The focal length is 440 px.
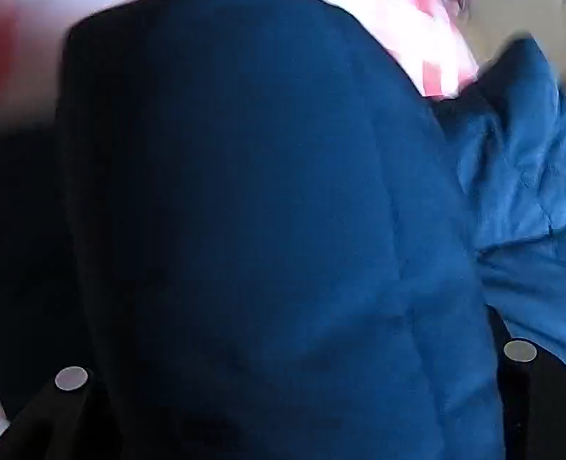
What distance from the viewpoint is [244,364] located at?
63 mm

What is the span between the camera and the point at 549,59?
3.250ft

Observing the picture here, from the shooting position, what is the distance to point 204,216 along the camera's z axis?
68 mm

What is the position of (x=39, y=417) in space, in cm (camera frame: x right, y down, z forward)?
(-4.4, 3.5, 6.5)

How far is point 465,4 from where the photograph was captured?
0.93 m

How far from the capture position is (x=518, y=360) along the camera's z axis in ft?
0.24

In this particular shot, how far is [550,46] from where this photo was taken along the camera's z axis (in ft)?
3.21

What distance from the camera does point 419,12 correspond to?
34.7 centimetres

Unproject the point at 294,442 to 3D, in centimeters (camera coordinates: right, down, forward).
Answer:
(0.1, 3.1, 5.8)

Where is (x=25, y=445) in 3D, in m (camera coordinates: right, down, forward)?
(-0.045, 0.039, 0.060)

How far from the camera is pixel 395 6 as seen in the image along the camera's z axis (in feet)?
1.03

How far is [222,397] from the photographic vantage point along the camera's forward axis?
0.203 feet
